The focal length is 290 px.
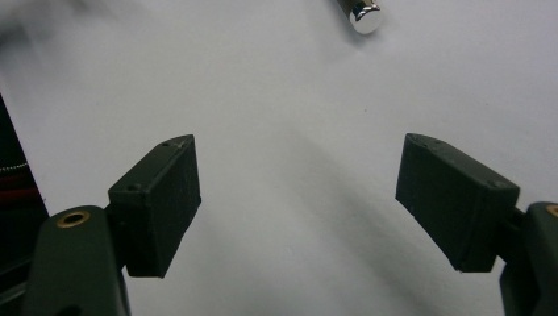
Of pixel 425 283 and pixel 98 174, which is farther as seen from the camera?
pixel 98 174

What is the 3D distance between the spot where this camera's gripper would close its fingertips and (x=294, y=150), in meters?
0.05

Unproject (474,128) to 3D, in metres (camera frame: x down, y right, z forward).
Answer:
(-0.015, 0.096, 0.139)

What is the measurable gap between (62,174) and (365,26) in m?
0.23

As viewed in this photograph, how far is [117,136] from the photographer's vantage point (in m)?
0.20

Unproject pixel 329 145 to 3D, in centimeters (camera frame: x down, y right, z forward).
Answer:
(-0.7, 2.8, 15.7)

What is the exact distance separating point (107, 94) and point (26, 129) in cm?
7.7

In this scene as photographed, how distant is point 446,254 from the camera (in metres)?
0.08

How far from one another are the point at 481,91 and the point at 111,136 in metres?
0.23

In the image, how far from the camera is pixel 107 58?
0.830 ft

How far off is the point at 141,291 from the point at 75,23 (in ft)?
0.97

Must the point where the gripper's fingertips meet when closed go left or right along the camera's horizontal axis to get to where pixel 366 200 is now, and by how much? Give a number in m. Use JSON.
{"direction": "right", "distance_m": 0.034}

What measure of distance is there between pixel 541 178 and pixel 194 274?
0.536ft

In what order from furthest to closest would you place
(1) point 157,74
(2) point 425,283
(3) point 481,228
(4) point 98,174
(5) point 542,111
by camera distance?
(1) point 157,74 → (4) point 98,174 → (5) point 542,111 → (2) point 425,283 → (3) point 481,228

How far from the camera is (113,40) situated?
0.866 feet

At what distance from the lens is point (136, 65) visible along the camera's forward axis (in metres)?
0.24

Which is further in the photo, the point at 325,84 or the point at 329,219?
the point at 325,84

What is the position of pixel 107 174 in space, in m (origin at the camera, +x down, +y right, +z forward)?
(0.010, -0.114, 0.190)

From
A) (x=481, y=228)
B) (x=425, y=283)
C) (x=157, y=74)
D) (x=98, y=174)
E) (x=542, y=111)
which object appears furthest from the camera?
(x=157, y=74)

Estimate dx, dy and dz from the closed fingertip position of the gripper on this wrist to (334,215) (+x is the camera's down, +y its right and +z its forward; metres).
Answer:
(0.019, 0.019, 0.026)

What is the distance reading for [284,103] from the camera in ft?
0.58

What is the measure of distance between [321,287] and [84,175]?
0.17 m

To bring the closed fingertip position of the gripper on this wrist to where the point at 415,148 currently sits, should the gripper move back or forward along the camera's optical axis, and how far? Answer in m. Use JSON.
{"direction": "back", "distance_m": 0.019}

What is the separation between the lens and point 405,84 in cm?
16.1

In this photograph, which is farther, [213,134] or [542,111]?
[213,134]

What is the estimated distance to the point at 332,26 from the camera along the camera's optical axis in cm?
19.7

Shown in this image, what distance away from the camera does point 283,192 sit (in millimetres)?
151
